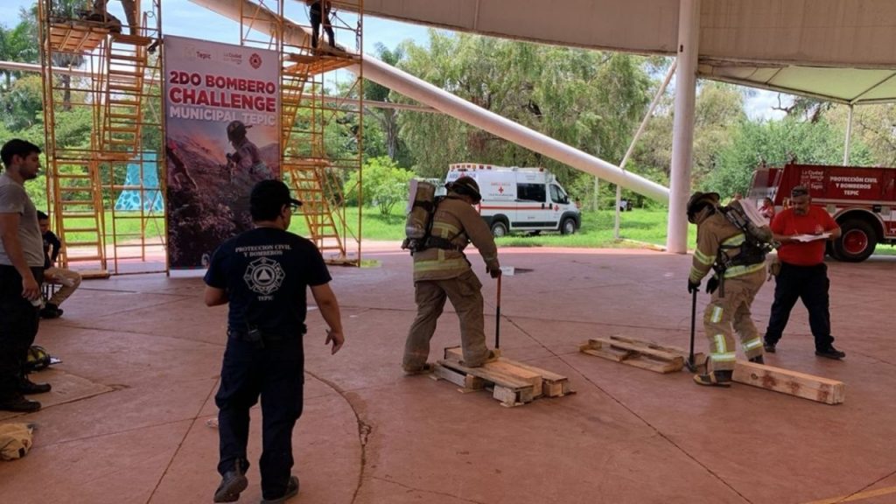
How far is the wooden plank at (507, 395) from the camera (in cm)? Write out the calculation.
Endpoints: (492, 395), (526, 401)
Physical size ≈ 27.1 cm
Size in pixels = √((526 - 492)² + (401 - 395)²) = 35 px
Focal length ≈ 640 px
Depth = focal length × physical size / size in pixels = 640 × 27.1 / 35 = 495.5 cm
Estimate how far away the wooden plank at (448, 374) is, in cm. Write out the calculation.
Endpoints: (434, 369), (466, 382)
Physical size ≈ 30.4 cm
Size in pixels = √((466 - 434)² + (382 - 369)²) = 35 px
Depth = focal length × physical size / size in pixels = 640 × 30.4 / 35 = 555.9 cm
